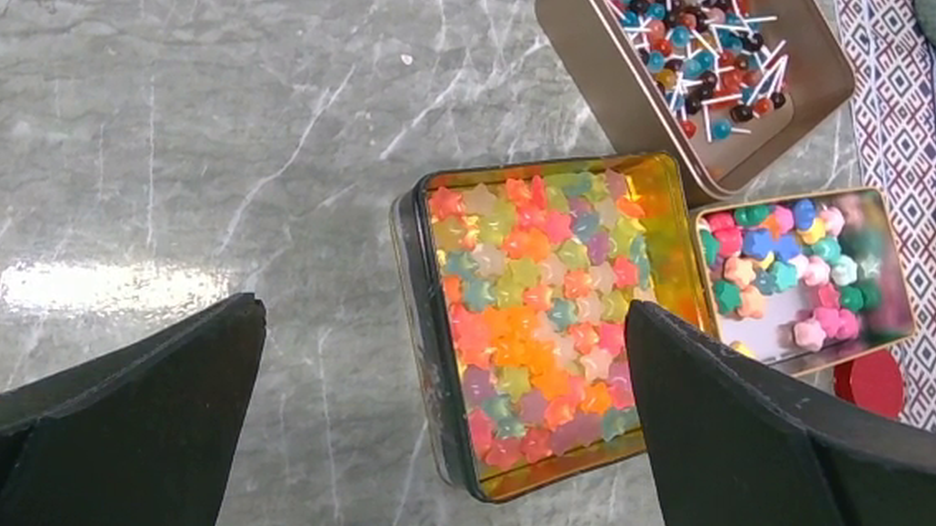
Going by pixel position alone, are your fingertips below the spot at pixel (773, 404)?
No.
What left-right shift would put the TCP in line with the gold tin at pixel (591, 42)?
Right 3.2 inches.
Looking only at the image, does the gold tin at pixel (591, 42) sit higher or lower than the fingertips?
Higher.
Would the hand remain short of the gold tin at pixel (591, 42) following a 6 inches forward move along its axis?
Yes.
